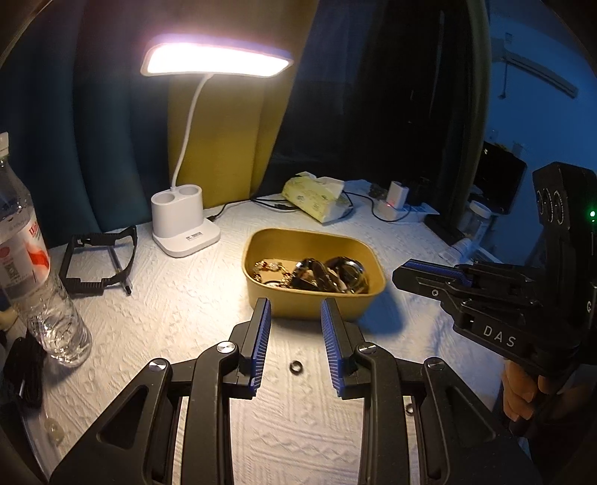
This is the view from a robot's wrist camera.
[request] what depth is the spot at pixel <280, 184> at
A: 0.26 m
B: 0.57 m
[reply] B: 0.57 m
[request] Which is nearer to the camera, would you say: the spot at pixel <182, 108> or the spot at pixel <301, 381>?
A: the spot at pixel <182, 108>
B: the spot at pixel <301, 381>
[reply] B: the spot at pixel <301, 381>
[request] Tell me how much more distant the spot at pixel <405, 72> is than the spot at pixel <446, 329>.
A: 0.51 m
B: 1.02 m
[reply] A: 0.51 m
